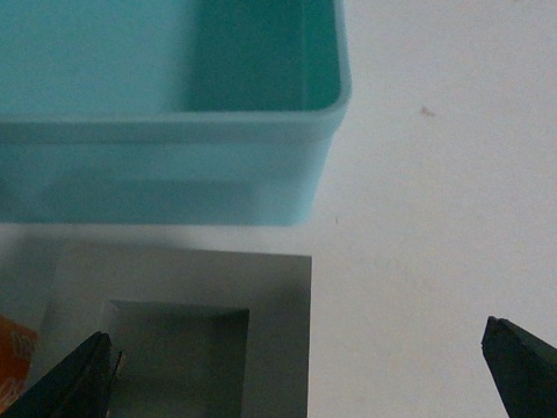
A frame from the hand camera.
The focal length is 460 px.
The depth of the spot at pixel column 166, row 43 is 12.5 in.
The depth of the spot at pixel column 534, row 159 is 11.0 in.
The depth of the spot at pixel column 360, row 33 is 12.9 in.
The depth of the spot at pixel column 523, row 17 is 13.1 in.
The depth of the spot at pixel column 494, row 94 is 11.9 in.
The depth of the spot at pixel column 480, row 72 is 12.2 in.
